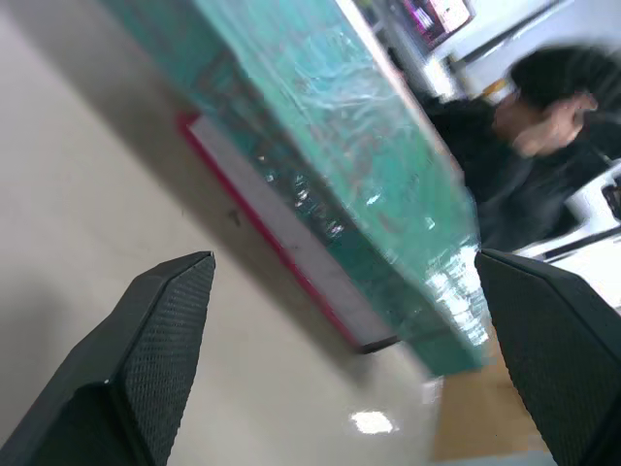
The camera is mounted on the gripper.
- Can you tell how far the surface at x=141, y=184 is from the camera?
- 14 centimeters, roughly.
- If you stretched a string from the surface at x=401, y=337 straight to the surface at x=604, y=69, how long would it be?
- 102 centimeters or so.
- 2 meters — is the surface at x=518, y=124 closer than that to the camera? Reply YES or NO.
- YES.
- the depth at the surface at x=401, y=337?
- It's roughly 19 centimeters from the lens.
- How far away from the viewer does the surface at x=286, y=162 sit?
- It's 15 centimeters away.
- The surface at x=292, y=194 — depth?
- It's about 16 centimeters away.
